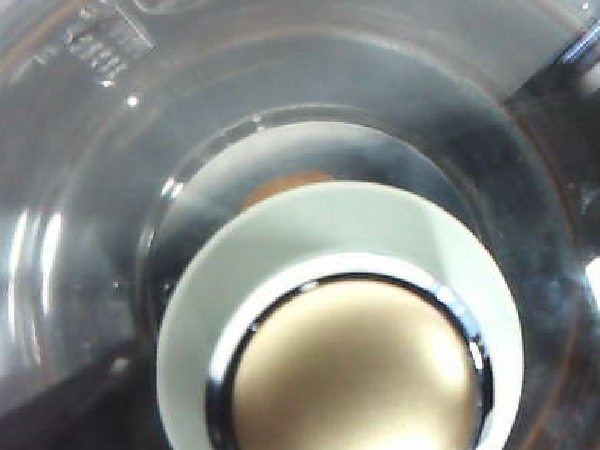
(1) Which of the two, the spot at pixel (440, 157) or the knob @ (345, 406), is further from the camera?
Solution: The spot at pixel (440, 157).
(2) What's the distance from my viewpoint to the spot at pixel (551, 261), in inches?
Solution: 10 inches.
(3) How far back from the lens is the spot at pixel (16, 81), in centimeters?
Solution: 19 centimeters.
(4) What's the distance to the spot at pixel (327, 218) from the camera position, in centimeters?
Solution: 12 centimeters.
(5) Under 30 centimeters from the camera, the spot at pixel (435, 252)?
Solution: Yes.
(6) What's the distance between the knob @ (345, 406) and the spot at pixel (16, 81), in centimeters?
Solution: 13 centimeters.
